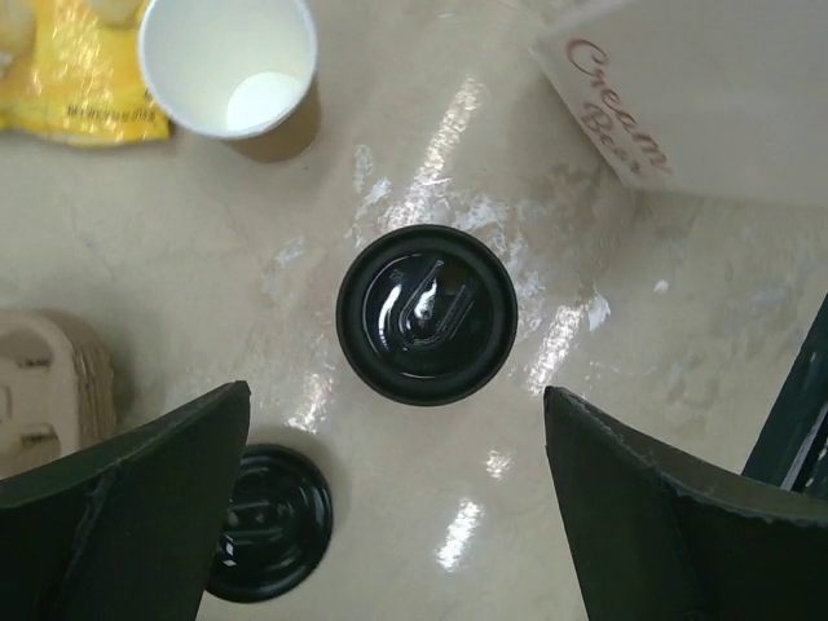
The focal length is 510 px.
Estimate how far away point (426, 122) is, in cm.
34.0
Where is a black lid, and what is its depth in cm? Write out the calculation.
Pixel: (427, 304)
Endpoints: (426, 225), (426, 405)
Size in the image = 405 - 225 = 180 px
True size ~ 8.6 cm
Depth = focal length * true size / size in the image = 510 * 8.6 / 180 = 24.4 cm
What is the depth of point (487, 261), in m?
0.241
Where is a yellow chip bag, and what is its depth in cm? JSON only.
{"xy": [73, 89], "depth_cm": 31.4}
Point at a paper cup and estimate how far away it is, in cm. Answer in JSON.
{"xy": [228, 65], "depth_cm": 30.3}
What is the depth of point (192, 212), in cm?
33.6
